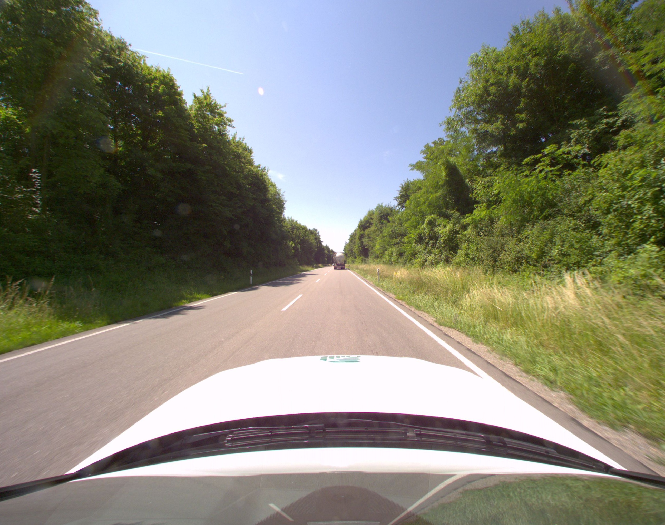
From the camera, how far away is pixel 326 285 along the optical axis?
16.5 meters

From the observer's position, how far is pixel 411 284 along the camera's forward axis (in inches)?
490

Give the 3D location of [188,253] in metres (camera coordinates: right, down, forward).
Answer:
(-11.56, -0.54, 19.33)

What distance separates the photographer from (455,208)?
18.4 metres

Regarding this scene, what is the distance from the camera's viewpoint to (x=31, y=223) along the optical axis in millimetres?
10999

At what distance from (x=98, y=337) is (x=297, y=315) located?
4.41m

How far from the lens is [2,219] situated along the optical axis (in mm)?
9035

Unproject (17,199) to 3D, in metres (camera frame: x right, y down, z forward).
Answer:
(-12.86, -2.44, 10.02)

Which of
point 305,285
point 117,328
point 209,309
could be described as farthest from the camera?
point 305,285

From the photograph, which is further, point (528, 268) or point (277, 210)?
point (277, 210)

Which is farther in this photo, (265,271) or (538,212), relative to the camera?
(265,271)

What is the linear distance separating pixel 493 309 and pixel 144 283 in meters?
15.4

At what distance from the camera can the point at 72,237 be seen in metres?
11.0

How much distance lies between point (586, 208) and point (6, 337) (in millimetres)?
16074

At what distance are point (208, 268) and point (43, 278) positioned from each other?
483 inches

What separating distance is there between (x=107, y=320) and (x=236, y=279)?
620 inches

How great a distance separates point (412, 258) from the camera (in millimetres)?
23638

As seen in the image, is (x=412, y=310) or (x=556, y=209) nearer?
(x=412, y=310)

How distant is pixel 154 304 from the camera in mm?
9286

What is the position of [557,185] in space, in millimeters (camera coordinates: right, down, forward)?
(8840, -2975, 9967)

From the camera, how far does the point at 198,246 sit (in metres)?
20.6

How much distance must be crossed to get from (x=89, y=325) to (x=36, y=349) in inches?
71.6

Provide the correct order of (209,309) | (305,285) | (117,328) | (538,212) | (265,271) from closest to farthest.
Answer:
(117,328), (209,309), (538,212), (305,285), (265,271)
